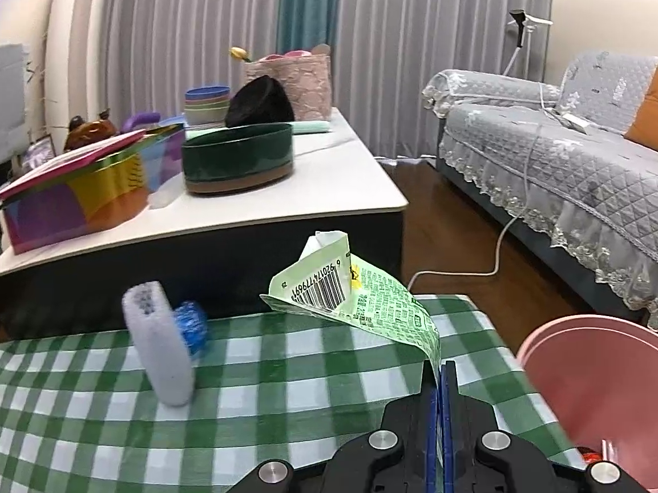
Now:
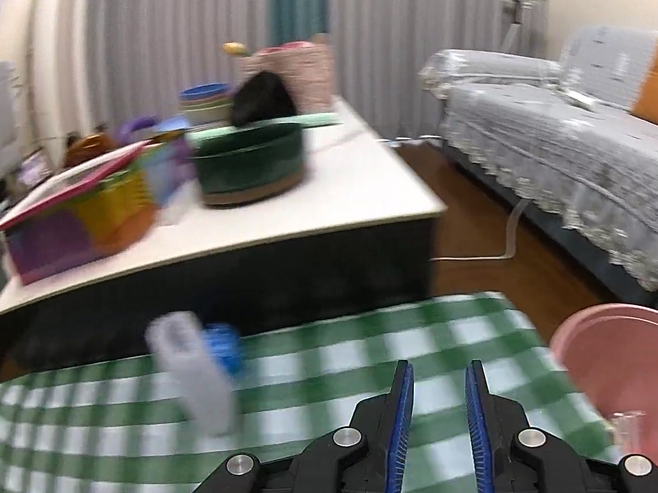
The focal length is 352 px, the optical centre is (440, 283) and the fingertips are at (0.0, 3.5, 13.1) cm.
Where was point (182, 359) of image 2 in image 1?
[151, 334]
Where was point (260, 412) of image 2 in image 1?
[216, 387]
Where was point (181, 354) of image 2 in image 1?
[150, 328]
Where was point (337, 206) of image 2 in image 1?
[314, 198]
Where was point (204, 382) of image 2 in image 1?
[169, 357]
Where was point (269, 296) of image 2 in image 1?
[240, 282]
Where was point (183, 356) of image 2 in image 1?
[152, 330]
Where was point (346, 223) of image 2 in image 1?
[321, 212]
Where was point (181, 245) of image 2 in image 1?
[167, 224]
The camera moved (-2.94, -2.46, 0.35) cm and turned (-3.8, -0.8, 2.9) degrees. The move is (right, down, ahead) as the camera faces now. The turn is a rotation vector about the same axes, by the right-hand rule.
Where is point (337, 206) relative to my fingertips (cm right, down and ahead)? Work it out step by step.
In image 1: (314, 198)
Lens distortion: too large to triangulate
Depth by eye ≈ 30.7 cm
Right of the camera ≈ -9.4 cm
Down from the camera ≈ -7.0 cm
From the fingertips = (right, down, depth) - fingertips = (-9.4, -7.0, 30.7) - (0.0, 3.5, 13.1) = (-9.4, -10.5, 17.6) cm
Between the fingers? no
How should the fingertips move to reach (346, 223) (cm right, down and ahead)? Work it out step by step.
In image 1: (321, 212)
Lens distortion: too large to triangulate
Depth by eye ≈ 28.1 cm
Right of the camera ≈ -7.7 cm
Down from the camera ≈ -4.9 cm
From the fingertips = (right, down, depth) - fingertips = (-7.7, -4.9, 28.1) - (0.0, 3.5, 13.1) = (-7.7, -8.4, 15.0) cm
Between the fingers? no
